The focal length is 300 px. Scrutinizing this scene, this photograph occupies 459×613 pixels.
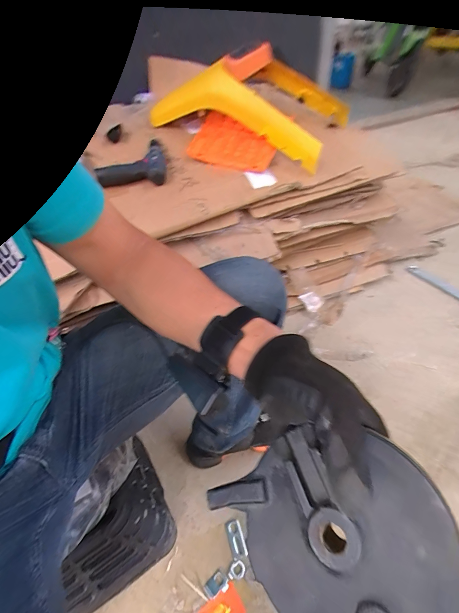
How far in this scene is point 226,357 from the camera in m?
0.270

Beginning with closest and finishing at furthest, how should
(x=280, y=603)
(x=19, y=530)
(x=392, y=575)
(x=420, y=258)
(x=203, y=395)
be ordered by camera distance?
(x=392, y=575), (x=280, y=603), (x=203, y=395), (x=19, y=530), (x=420, y=258)

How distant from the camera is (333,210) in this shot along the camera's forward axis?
92.9 centimetres

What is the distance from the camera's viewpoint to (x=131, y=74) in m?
1.326

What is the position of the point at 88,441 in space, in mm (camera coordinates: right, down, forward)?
(-181, 173, 386)

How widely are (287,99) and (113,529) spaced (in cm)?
142.9

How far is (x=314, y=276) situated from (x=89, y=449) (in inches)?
32.27

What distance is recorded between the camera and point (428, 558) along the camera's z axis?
162 millimetres

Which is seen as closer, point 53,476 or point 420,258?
point 53,476

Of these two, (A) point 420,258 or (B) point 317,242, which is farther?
(A) point 420,258

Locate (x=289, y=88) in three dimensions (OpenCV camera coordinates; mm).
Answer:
(220, -792, 1094)

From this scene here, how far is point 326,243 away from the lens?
0.971m

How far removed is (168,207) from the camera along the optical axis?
0.838 meters

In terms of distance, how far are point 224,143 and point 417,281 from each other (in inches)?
30.35

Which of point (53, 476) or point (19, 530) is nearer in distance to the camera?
point (19, 530)

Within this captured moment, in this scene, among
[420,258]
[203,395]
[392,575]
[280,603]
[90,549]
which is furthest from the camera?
[420,258]

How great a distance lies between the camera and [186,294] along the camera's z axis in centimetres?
30.6

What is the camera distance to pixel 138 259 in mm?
315

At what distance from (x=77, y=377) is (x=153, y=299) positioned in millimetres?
165

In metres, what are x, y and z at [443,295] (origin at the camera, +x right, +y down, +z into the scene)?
(0.676, -0.035, 0.946)

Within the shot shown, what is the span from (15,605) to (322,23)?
2.420m

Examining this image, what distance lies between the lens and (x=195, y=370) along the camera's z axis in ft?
0.941

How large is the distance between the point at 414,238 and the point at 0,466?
4.410 ft
